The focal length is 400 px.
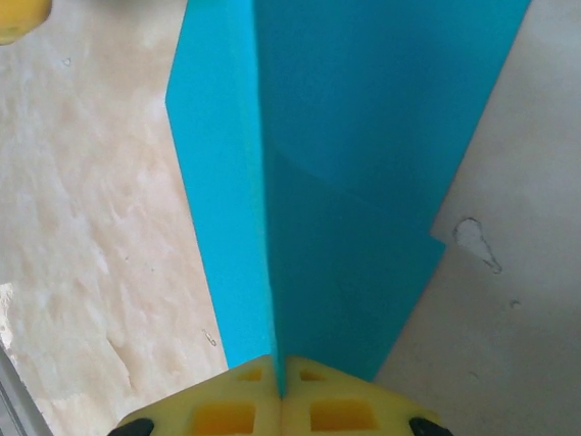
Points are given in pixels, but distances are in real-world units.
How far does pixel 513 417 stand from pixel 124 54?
0.163 metres

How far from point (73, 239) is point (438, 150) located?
162 mm

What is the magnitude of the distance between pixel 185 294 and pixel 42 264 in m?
0.111

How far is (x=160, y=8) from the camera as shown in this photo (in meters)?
0.136

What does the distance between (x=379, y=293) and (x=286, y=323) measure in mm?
26

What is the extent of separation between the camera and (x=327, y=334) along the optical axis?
10.0 cm

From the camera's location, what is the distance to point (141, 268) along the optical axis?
0.490ft

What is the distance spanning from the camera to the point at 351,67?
0.313 ft

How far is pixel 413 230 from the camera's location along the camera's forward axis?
8.9 cm

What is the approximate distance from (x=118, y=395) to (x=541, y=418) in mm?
151

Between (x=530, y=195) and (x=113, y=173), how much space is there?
0.141 meters

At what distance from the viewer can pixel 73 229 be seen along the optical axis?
0.585 feet

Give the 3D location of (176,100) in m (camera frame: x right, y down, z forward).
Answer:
(-0.038, -0.039, 0.133)

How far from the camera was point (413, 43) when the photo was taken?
3.40 inches

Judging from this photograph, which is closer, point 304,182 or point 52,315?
point 304,182

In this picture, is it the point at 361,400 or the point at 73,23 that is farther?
the point at 73,23

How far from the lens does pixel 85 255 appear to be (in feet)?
0.568

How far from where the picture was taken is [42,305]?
0.201 m

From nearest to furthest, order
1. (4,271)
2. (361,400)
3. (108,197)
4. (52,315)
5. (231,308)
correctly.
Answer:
(361,400), (231,308), (108,197), (52,315), (4,271)

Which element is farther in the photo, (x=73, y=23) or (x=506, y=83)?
(x=73, y=23)

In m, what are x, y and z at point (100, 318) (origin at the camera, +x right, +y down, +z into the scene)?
(-0.082, 0.043, 0.168)

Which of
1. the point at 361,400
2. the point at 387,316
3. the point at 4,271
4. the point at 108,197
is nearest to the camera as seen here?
the point at 361,400

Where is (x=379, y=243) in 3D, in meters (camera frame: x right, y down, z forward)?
(0.020, 0.006, 0.093)
